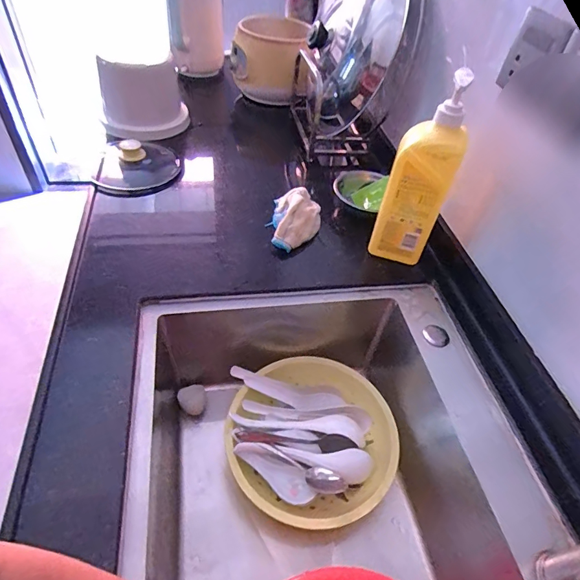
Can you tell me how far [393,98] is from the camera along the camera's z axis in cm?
79.0

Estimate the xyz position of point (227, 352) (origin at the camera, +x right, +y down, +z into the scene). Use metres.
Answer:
(-0.108, 0.108, 0.714)

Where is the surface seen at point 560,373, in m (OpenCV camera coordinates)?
(0.318, 0.098, 0.482)

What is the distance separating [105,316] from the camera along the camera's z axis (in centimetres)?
56.1

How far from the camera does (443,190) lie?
22.52 inches

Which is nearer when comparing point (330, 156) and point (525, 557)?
point (525, 557)

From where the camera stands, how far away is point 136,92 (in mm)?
932

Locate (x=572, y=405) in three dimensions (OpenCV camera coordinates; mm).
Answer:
(318, 130, 463)

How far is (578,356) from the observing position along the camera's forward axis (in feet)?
1.529

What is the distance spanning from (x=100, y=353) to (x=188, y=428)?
216mm

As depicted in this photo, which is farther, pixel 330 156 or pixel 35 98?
pixel 35 98

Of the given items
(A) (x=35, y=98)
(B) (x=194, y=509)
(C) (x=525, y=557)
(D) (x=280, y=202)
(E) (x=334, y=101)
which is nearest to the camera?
(C) (x=525, y=557)

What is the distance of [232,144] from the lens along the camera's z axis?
113.7 centimetres

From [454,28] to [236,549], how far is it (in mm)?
916

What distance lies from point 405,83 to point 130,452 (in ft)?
2.457

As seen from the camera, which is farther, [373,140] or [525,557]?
[373,140]

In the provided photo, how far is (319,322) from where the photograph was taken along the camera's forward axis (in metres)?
0.763

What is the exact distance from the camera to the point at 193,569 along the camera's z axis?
54.0cm

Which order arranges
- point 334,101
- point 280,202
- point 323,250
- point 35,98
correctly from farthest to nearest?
point 35,98
point 323,250
point 334,101
point 280,202

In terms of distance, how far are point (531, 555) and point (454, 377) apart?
0.206 m

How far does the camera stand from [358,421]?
659 mm

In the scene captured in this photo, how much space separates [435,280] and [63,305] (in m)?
0.554

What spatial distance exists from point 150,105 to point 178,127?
16.5 centimetres
